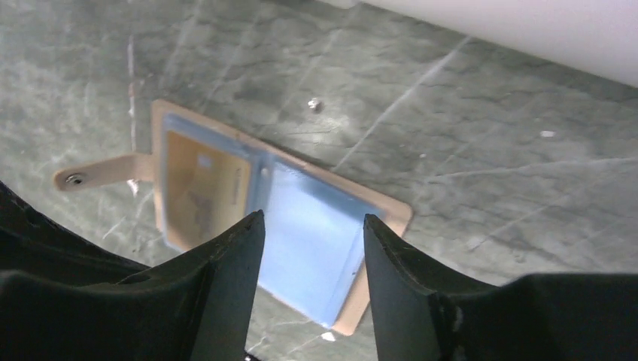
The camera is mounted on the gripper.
**my fingertips and the white pipe at pixel [578, 33], less than 22 centimeters apart?**
Yes

**Check whether the gold card at pixel [207, 172] lies right of the TCP.**
No

**The gold card at pixel [207, 172] — how far ahead of the fingertips along the approach axis (cm)?**
About 4.8 centimeters

